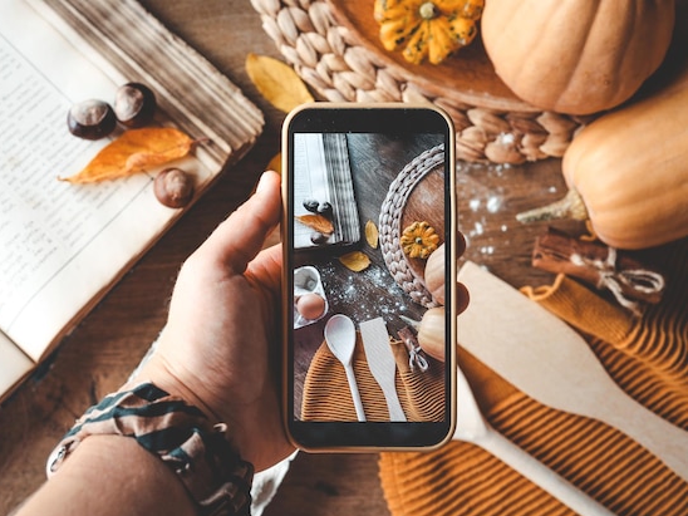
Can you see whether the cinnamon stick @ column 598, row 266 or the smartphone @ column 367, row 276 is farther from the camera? The cinnamon stick
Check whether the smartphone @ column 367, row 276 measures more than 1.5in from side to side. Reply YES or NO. YES
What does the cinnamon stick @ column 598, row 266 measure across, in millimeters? 23mm
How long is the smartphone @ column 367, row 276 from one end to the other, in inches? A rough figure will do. 6in
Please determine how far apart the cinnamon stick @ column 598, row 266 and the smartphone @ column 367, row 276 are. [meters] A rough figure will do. 0.16m
